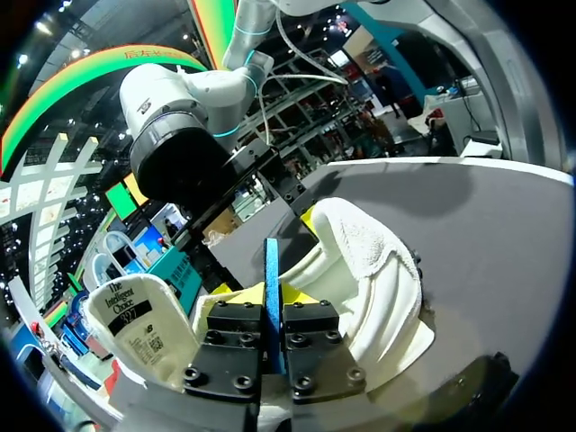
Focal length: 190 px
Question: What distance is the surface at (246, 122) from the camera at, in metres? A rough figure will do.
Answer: approx. 1.97 metres

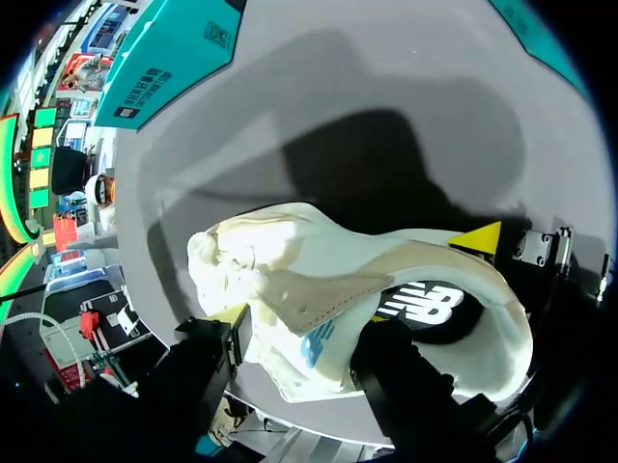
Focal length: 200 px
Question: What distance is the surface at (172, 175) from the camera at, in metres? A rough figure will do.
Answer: approx. 0.28 metres

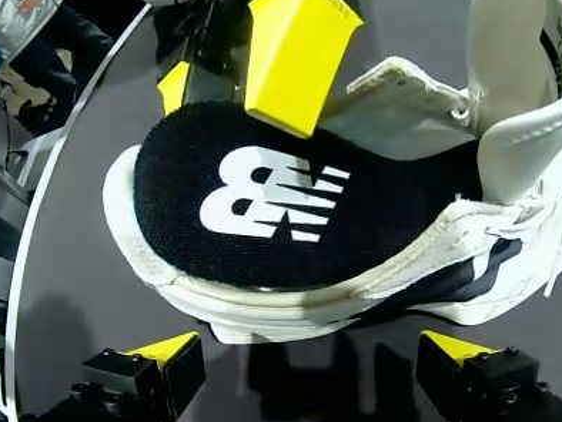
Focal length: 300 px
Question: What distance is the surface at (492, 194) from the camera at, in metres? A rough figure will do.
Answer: approx. 0.08 metres

